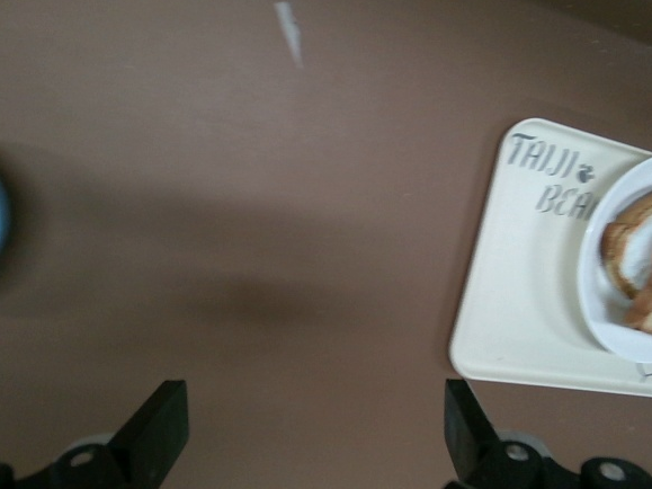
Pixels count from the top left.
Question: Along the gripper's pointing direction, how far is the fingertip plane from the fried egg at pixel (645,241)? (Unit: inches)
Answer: about 10.8 inches

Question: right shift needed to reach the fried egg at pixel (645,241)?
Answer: yes

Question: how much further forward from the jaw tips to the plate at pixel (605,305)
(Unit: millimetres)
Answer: about 308 millimetres

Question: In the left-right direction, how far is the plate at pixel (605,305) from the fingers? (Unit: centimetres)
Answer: 29.6 centimetres to the right

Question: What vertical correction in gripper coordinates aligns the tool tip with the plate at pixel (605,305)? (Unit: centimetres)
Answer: 5.5 centimetres down

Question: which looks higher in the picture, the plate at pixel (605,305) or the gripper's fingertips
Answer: the plate at pixel (605,305)

